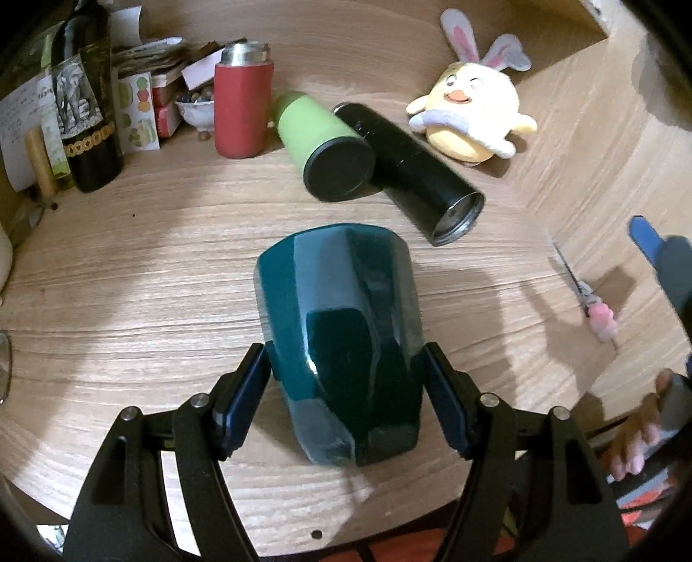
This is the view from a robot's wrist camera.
In the real scene, point [135, 360] and point [214, 311] are separated by 6.2 cm, point to point.
Depth-wise, of point [135, 360] and point [413, 148], the nearer is point [135, 360].
Point [484, 406] has a depth from the camera of 6.7 cm.
The range from the camera to point [310, 400] is 8.2 cm.
Point [214, 311] appears at a camera distance of 14.9 cm.
